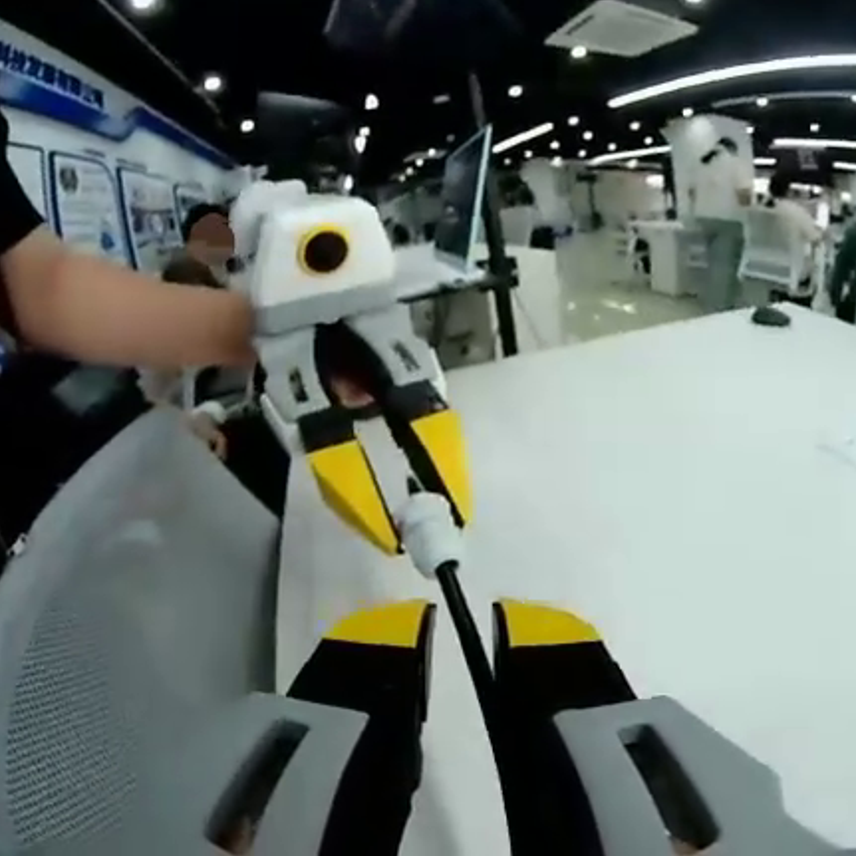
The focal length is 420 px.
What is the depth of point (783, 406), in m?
0.416
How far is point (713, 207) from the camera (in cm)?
279.0
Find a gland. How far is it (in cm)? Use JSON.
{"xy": [426, 531], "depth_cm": 13.7}
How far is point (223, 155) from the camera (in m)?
3.430
